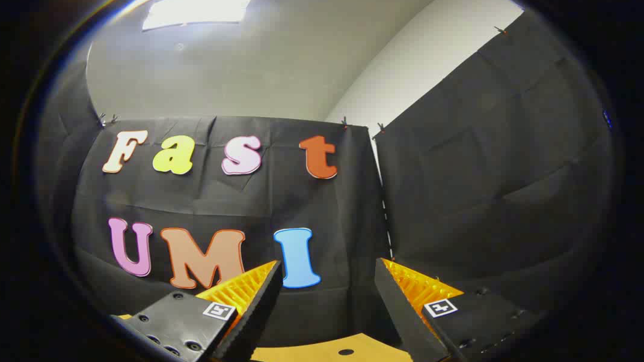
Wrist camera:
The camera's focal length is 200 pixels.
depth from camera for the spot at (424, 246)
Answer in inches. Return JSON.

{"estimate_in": 29.3}

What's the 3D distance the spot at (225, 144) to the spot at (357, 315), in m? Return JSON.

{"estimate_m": 1.070}

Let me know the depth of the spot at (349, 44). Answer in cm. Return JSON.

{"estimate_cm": 153.6}

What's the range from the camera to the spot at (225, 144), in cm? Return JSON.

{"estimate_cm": 86.9}

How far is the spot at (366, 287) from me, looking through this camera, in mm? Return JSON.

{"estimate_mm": 722}

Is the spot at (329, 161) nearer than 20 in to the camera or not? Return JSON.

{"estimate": false}

